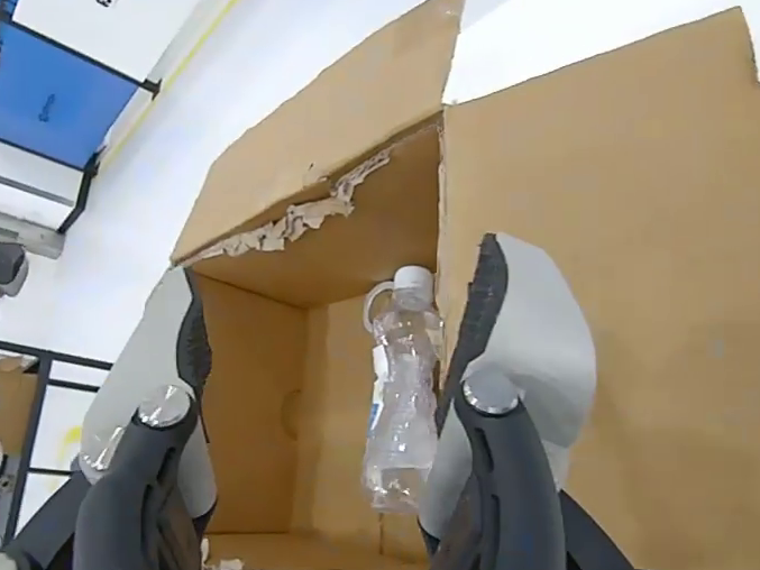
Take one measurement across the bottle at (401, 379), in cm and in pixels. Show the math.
True span ≈ 17.5 cm
Edge pixels: (400, 511), (403, 267)
Span in the image = √((403 − 400)² + (511 − 267)²) = 244 px
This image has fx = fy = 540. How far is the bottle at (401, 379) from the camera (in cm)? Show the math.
Depth = focal length × true span / span in the image = 540 × 17.5 / 244 = 38.7 cm
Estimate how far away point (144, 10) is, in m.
3.26
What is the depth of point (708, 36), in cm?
19.7
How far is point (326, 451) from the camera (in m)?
0.50
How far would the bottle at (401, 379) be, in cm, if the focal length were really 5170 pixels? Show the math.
Depth = focal length × true span / span in the image = 5170 × 17.5 / 244 = 370.8 cm
